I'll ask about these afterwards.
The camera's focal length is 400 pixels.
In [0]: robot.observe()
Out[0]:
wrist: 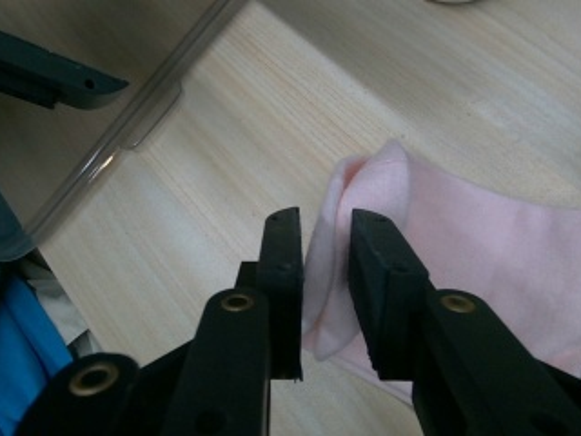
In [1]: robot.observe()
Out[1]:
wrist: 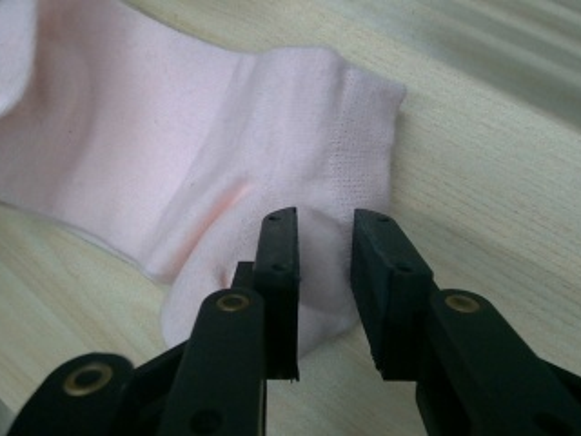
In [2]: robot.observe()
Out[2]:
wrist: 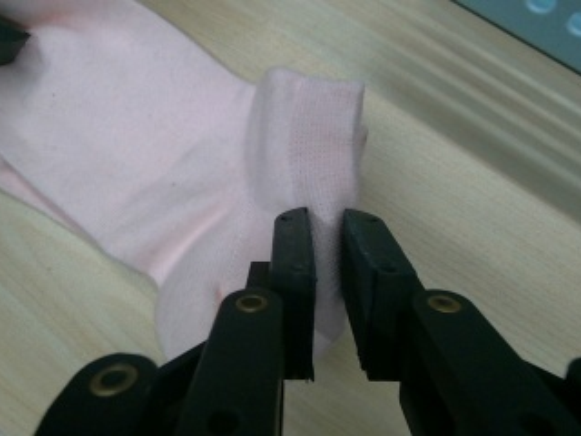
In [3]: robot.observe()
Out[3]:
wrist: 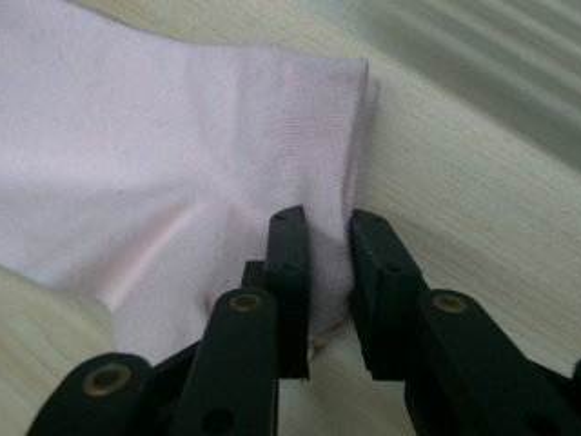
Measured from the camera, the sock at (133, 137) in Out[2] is 14.8 cm away.
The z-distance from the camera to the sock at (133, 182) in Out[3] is 10.0 cm.
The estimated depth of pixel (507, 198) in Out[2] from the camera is 14.1 cm.
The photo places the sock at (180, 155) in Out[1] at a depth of 12.8 cm.
